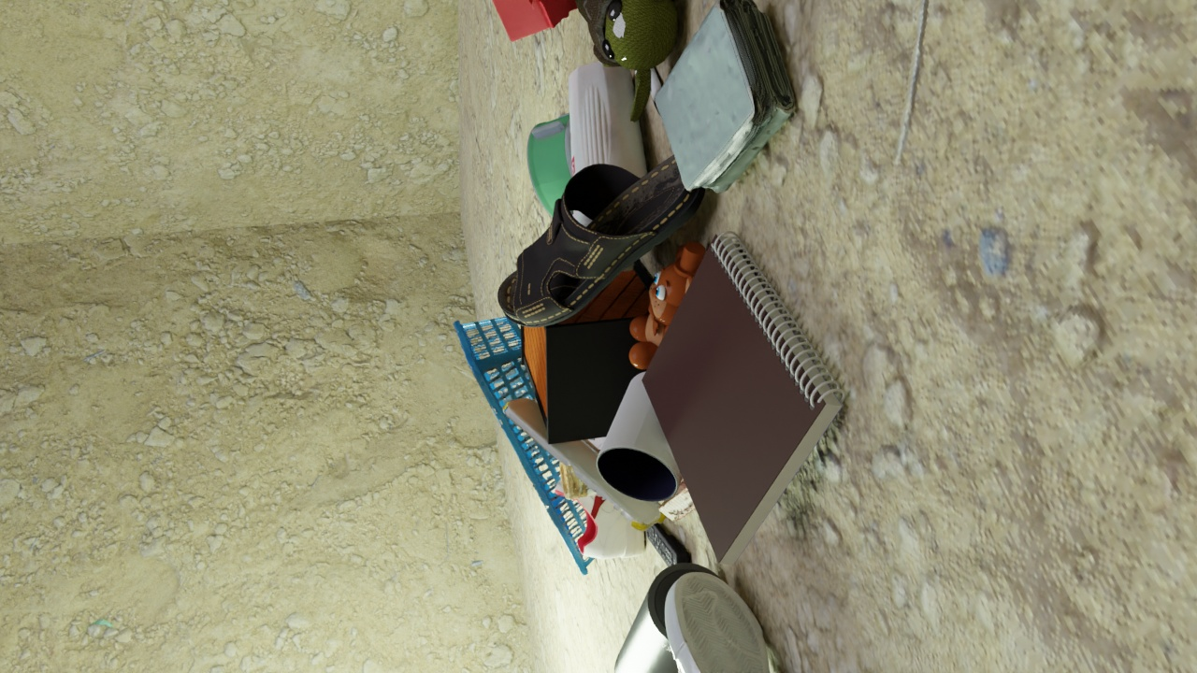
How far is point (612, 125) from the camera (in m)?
0.878
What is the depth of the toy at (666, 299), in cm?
80.4
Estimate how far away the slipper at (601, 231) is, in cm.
81.0
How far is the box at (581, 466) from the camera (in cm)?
96.9
